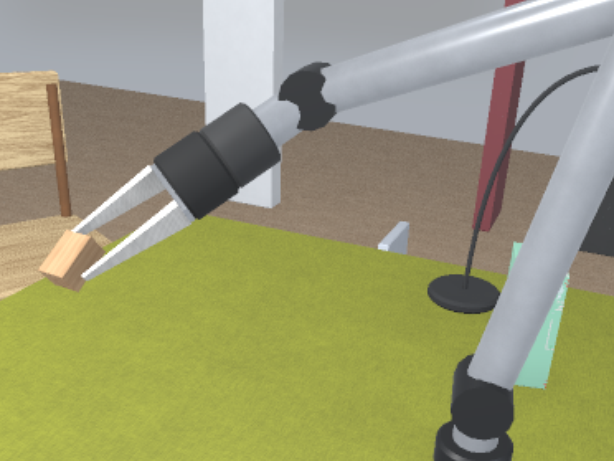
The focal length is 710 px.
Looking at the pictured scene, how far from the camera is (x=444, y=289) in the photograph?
1118 millimetres

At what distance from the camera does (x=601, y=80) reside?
0.578m

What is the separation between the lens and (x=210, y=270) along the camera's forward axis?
1.198 m

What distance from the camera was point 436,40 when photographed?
2.211 ft

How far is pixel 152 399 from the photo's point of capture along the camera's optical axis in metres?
0.851

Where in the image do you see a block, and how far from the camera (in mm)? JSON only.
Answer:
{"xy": [71, 260], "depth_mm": 751}

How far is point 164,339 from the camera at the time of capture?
982 millimetres

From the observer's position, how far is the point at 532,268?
2.087 ft

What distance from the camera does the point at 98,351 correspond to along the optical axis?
37.35 inches

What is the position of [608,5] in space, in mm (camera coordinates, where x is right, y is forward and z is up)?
(239, 565, 178)
